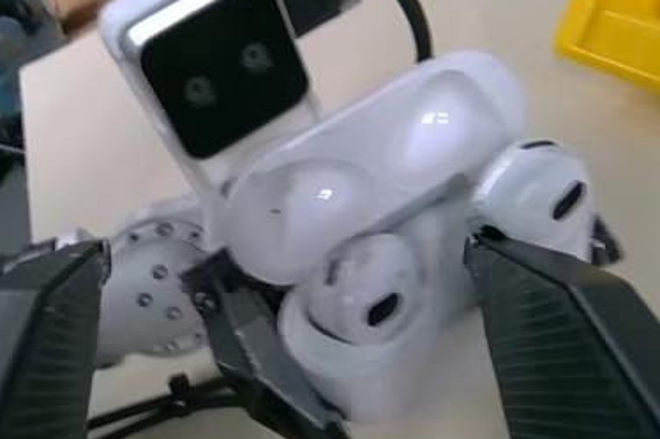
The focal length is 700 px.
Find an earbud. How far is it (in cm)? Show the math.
Pixel: (366, 291)
Edge pixels: (328, 333), (409, 243)
Span in pixels = sqrt((409 - 328)^2 + (333 - 243)^2) = 121 px
Physical span ≈ 2.3 cm
Depth = focal length * physical span / span in pixels = 700 * 2.3 / 121 = 13.3 cm
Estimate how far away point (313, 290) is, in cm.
13.1
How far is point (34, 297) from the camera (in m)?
0.078
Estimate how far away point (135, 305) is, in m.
0.260
